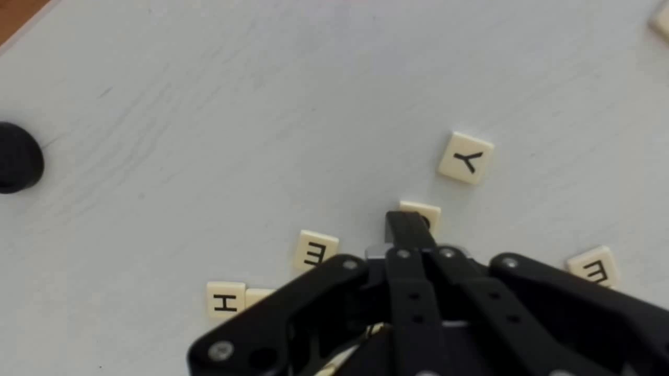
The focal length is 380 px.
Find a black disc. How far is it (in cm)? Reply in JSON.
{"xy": [22, 158], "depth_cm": 16.9}
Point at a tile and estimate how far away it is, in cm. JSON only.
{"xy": [468, 153], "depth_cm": 16.2}
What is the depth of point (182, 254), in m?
0.18
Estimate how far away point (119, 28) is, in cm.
15.7
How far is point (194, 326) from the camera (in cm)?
19.4
